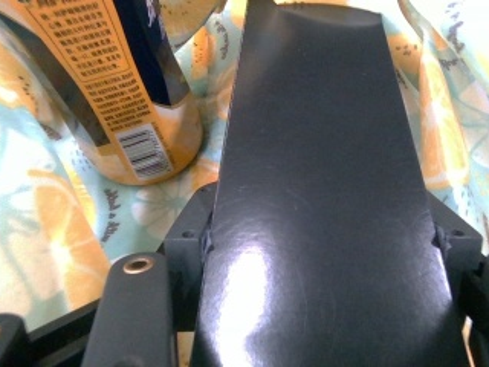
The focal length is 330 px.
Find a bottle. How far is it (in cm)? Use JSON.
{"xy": [95, 42], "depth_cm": 10.4}
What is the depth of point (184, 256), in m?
0.073
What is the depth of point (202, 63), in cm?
21.4
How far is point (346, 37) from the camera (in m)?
0.123
